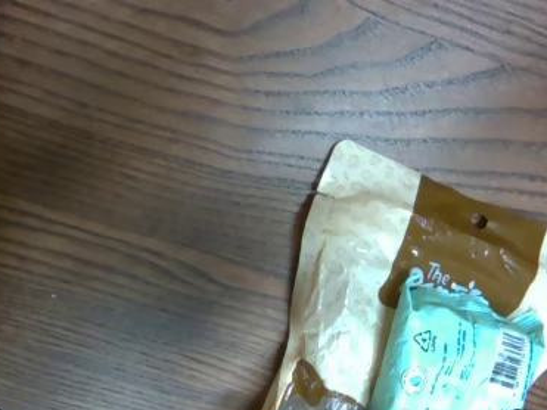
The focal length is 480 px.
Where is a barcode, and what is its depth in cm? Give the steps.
Pixel: (513, 345)
Opposite edges: (503, 385), (517, 336)
Span in the image = sqrt((517 - 503)^2 + (385 - 336)^2) = 51 px
Real span: about 2.3 cm
Depth = focal length * real span / span in the image = 480 * 2.3 / 51 = 21.6 cm
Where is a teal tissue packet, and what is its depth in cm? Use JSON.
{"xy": [462, 354], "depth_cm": 20.5}
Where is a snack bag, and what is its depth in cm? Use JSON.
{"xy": [398, 230], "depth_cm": 21.4}
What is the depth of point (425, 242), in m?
0.216
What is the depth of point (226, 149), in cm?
22.0
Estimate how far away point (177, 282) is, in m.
0.236
